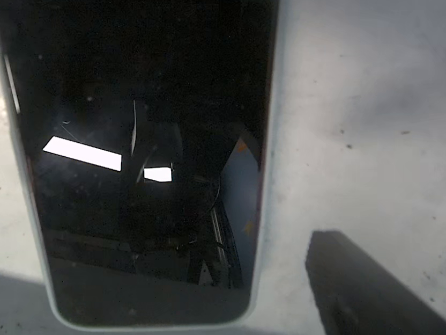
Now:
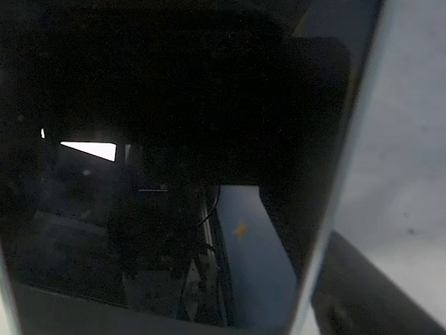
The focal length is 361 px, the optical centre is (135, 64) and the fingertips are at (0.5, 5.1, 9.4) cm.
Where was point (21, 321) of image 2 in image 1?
[49, 260]
